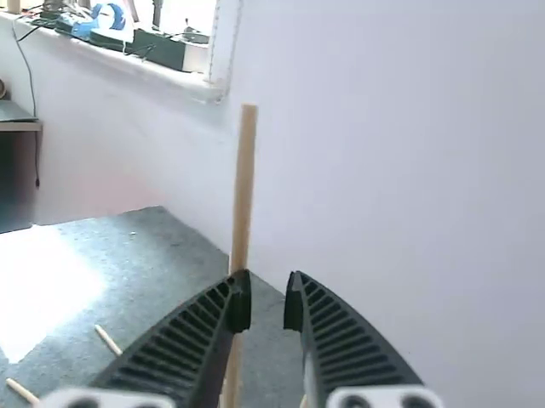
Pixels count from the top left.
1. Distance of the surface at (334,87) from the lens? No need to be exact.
51 centimeters.
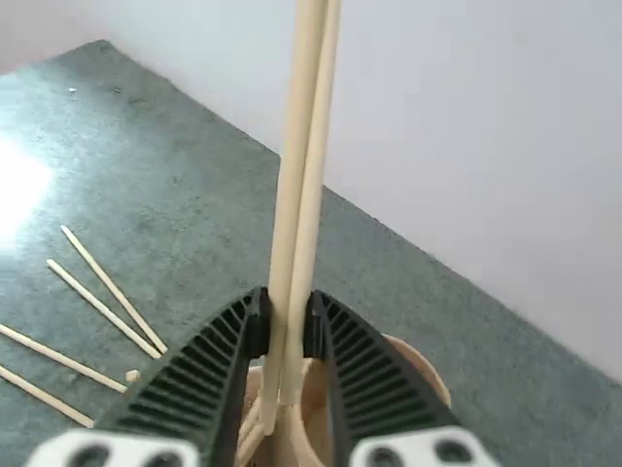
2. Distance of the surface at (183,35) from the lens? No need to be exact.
55 centimeters.
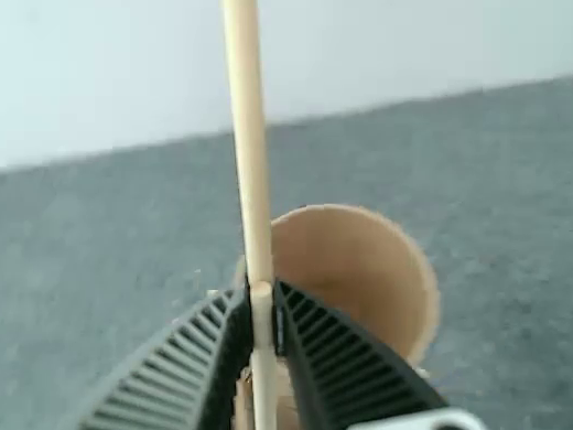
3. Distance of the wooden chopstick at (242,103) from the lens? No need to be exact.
11 centimeters.
